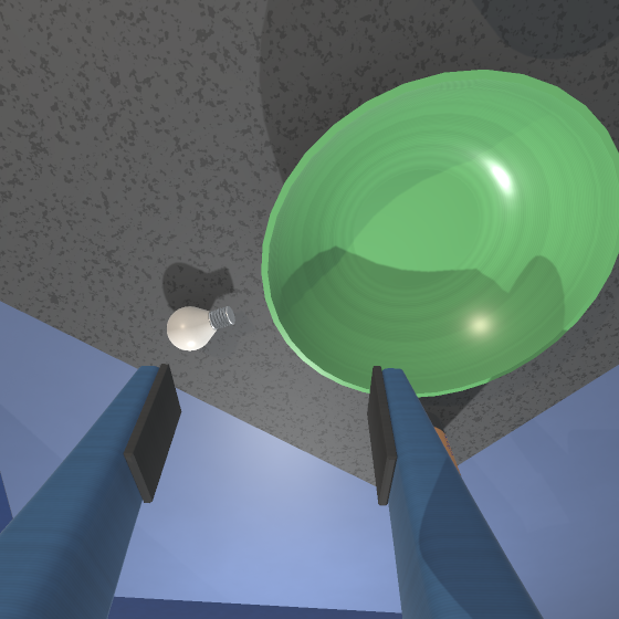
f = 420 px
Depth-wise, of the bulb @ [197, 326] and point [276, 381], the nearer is the bulb @ [197, 326].
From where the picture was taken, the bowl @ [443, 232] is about 9 inches away.
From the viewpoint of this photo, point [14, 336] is 11 inches away.
